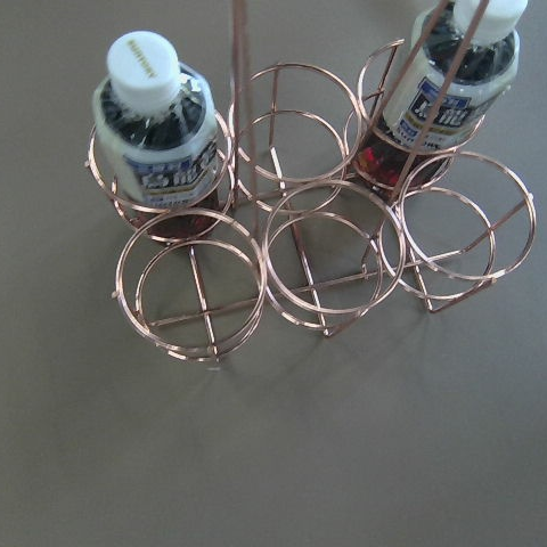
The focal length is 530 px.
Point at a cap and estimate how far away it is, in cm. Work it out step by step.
Location: (143, 63)
Edges: (143, 31), (143, 114)
Span in pixels = 114 - 31 = 83 px
Physical span ≈ 3.5 cm
Distance = focal length × physical span / span in pixels = 530 × 3.5 / 83 = 22.3 cm
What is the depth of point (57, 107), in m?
0.456
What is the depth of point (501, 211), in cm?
45.6
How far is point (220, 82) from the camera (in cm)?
47.3
